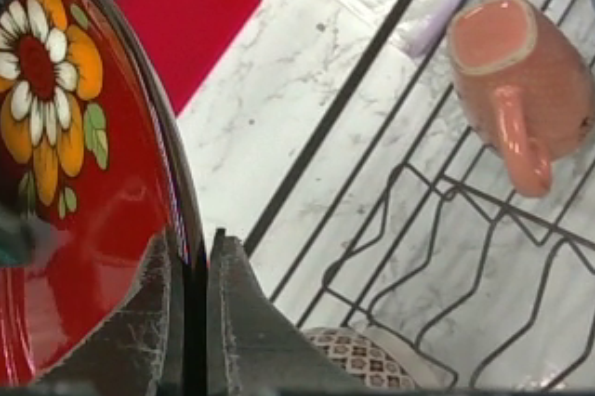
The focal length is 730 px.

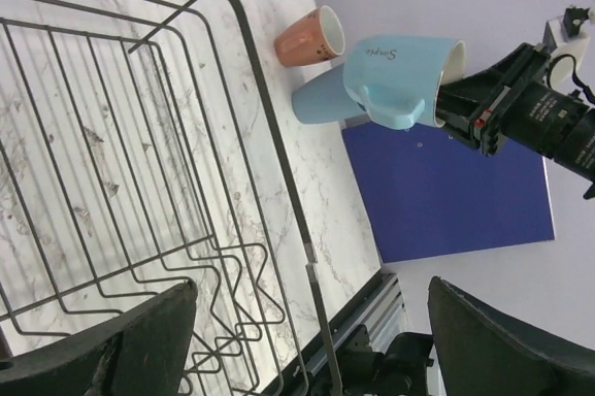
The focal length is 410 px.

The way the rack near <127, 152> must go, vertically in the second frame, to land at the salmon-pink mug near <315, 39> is up.
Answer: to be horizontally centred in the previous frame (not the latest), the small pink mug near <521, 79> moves left.
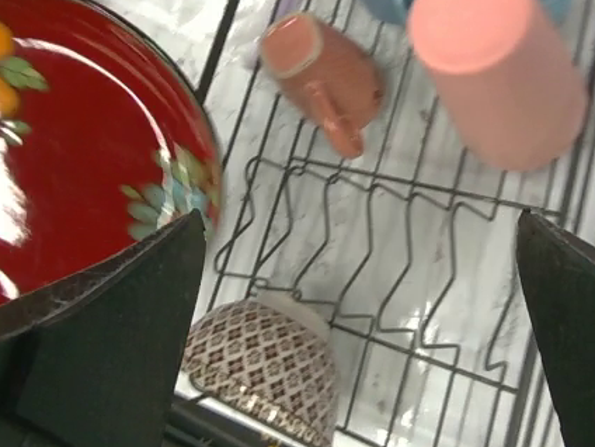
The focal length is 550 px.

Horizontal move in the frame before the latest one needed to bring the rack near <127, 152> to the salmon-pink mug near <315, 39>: right.
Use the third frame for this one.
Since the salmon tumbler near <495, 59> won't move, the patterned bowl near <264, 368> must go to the right in the image to meet it.
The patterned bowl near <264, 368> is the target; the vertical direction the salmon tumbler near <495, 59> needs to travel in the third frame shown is down.
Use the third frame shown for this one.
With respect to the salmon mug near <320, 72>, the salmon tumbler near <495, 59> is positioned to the right in the frame.
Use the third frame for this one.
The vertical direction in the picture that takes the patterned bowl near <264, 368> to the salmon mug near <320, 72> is up.
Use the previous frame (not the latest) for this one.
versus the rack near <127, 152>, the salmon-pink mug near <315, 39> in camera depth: farther
